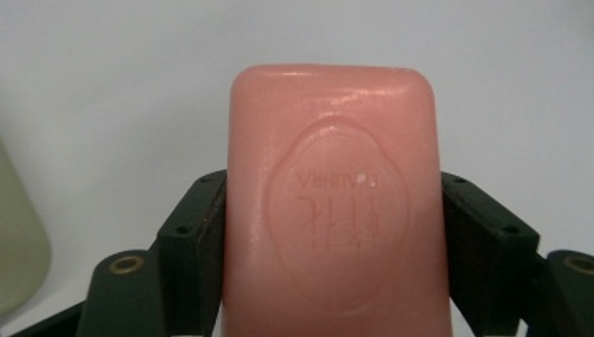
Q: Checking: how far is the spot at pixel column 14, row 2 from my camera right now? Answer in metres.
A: 0.196 metres
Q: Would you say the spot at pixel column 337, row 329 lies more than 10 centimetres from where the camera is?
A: No
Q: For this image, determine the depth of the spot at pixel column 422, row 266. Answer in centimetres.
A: 7.9 centimetres
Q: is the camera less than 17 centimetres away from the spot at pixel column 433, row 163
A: Yes
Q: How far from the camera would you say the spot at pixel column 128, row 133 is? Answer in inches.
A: 6.9 inches
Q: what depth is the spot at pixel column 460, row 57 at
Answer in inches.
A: 8.1 inches
